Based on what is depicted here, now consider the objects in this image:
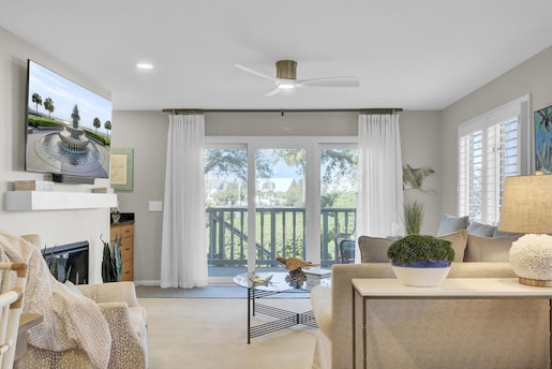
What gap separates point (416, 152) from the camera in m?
5.79

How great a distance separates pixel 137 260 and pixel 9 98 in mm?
3006

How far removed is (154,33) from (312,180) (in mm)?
3074

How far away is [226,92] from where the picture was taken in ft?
15.9

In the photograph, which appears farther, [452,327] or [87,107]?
[87,107]

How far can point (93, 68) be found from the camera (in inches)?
158

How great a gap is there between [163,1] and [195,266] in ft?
11.9

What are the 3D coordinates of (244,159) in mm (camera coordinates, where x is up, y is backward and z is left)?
(339, -5791, 420)

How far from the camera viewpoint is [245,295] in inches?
196

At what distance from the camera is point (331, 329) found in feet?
7.24

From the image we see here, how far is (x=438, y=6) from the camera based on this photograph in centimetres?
271

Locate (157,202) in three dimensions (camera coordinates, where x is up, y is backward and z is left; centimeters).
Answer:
(-24, -577, 161)

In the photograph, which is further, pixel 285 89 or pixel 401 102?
pixel 401 102

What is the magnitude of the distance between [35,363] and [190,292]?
3096 millimetres

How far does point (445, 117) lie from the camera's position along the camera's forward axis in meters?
5.64

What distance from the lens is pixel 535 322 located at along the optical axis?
2.15m

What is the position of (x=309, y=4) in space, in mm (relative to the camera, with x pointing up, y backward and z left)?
(1119, -2686, -209)

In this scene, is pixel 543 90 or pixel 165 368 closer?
pixel 165 368

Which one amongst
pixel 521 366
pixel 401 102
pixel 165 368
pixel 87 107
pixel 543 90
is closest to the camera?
pixel 521 366

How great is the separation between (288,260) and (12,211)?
7.26 ft

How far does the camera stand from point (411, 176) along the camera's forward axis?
18.8 ft

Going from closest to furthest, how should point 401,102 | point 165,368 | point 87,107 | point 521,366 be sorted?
point 521,366
point 165,368
point 87,107
point 401,102

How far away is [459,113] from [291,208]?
2429mm
